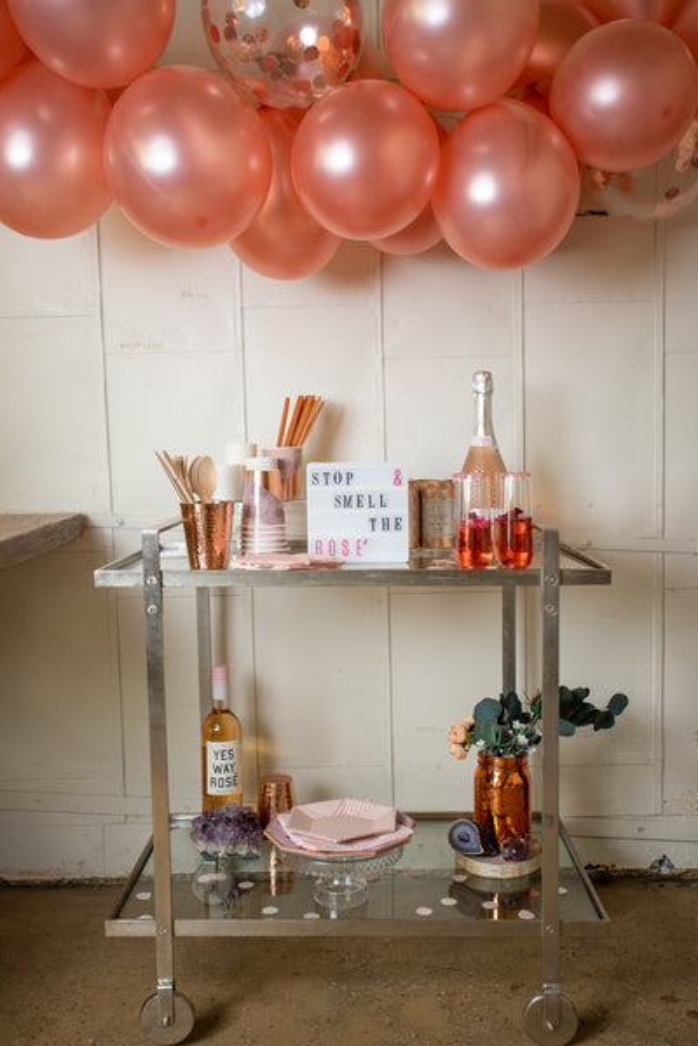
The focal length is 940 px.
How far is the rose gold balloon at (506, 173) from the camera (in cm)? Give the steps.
Edge pixels: (506, 98), (506, 270)
True span ~ 26.4 cm
Span in pixels = 270 - 98 = 172 px
Depth = focal length * true span / span in pixels = 940 * 26.4 / 172 = 144.3 cm
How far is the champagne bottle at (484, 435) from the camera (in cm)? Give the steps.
Edge pixels: (480, 370), (495, 504)
True span ~ 24.3 cm
Span in pixels = sqrt((495 - 480)**2 + (504 - 370)**2) = 135 px
Depth = focal length * true span / span in pixels = 940 * 24.3 / 135 = 169.2 cm
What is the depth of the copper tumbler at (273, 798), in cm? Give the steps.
Edge pixels: (265, 775), (265, 828)
True span ~ 10.0 cm
Span in pixels = 828 - 775 = 53 px
Depth = focal length * true span / span in pixels = 940 * 10.0 / 53 = 177.4 cm
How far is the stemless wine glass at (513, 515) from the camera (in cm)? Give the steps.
Edge pixels: (513, 472), (513, 569)
True span ~ 15.2 cm
Span in pixels = 569 - 472 = 97 px
Depth = focal length * true span / span in pixels = 940 * 15.2 / 97 = 147.3 cm
